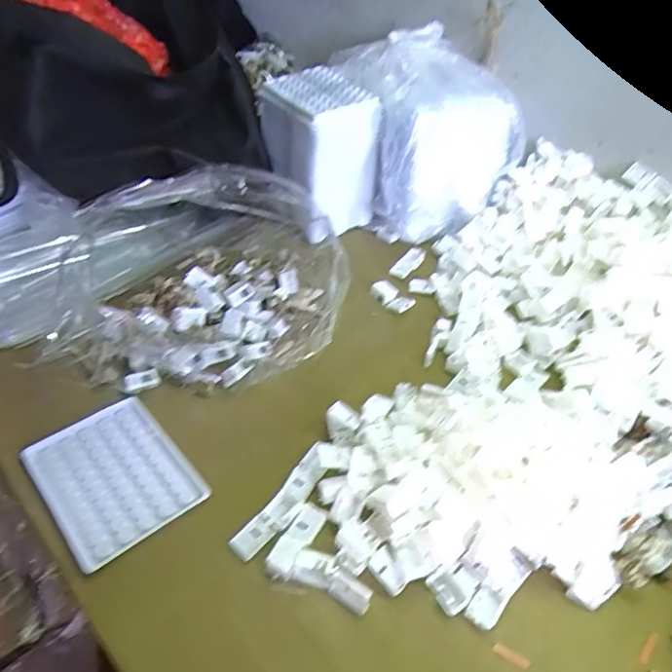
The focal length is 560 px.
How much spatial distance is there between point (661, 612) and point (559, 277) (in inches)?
12.93

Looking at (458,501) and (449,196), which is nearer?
(458,501)

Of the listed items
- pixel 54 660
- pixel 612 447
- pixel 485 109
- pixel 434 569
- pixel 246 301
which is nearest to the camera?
pixel 434 569

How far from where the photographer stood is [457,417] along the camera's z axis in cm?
41.6

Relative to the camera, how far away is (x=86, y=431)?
45.3 centimetres

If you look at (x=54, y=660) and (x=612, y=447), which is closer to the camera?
(x=612, y=447)

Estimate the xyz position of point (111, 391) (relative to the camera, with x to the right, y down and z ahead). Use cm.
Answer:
(-19.1, 4.7, 47.2)

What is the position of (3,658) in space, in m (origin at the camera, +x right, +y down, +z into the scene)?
(-0.224, 0.218, 0.375)

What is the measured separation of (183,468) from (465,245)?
403 millimetres

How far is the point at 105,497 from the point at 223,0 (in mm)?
804

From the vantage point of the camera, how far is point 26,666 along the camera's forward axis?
990 mm

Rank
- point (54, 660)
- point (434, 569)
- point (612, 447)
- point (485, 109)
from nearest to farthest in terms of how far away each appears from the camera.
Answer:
point (434, 569) < point (612, 447) < point (485, 109) < point (54, 660)

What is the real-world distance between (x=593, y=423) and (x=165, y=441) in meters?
0.344

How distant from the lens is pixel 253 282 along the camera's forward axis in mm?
545

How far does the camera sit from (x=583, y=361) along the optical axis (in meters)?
0.507

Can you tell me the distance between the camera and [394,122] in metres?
0.601

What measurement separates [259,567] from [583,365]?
1.074 feet

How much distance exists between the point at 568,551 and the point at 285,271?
1.169 feet

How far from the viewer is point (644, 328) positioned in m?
0.532

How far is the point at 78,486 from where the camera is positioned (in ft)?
1.351

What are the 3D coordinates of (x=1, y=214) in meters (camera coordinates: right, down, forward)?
(-0.387, -0.140, 0.643)

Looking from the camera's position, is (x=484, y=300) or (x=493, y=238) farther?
(x=493, y=238)

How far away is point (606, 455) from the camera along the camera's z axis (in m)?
0.416
